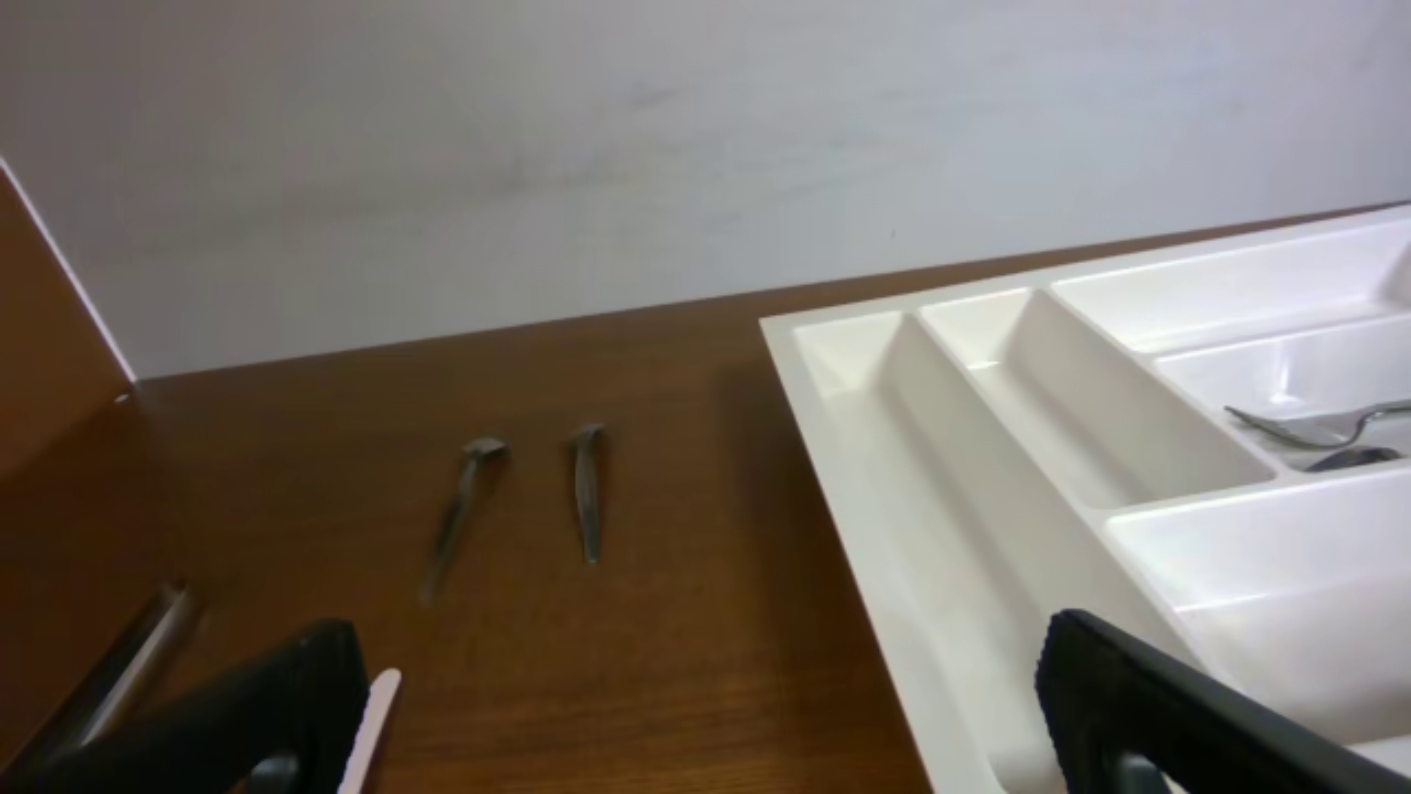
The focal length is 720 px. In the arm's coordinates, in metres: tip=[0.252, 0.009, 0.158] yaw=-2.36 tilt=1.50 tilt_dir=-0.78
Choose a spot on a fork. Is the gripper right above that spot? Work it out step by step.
Fork: at (1326, 431)
Going straight down, the gripper lands: below the picture
Offset right in the picture ≈ 0.292 m
Offset up in the picture ≈ 0.236 m
Picture right, in the arm's axes = (cos(yaw), sin(yaw)) = (cos(-2.36), sin(-2.36)) = (-0.710, -0.704)
Picture up, in the arm's axes = (-sin(yaw), cos(yaw)) = (0.704, -0.710)
Move = offset right × picture right + offset up × picture up = 0.292 × (-0.710, -0.704) + 0.236 × (0.704, -0.710) = (-0.041, -0.373) m
Target = tip + move = (0.252, 0.009) + (-0.041, -0.373) = (0.211, -0.364) m
Length of the move = √((-0.041)² + (-0.373)²) = 0.375 m
Lined up (within 0.02 m)? 0.375 ≥ 0.02, so no
